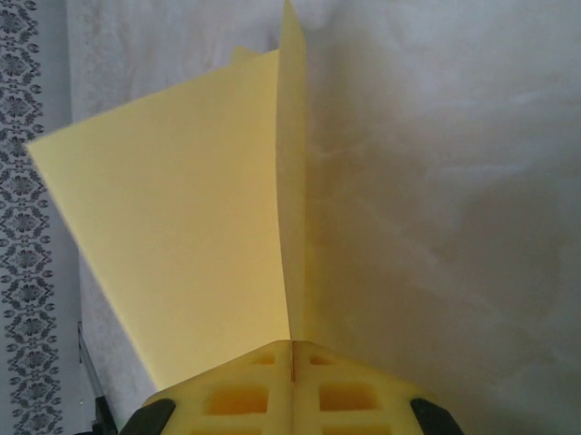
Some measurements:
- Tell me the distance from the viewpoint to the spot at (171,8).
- 201 millimetres.
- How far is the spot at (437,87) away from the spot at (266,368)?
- 70 millimetres.
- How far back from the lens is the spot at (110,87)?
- 332 millimetres.
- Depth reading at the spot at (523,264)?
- 68 millimetres.
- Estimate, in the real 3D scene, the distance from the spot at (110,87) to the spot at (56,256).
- 402 millimetres.
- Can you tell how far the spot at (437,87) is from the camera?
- 80 millimetres.
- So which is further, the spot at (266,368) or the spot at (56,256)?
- The spot at (56,256).
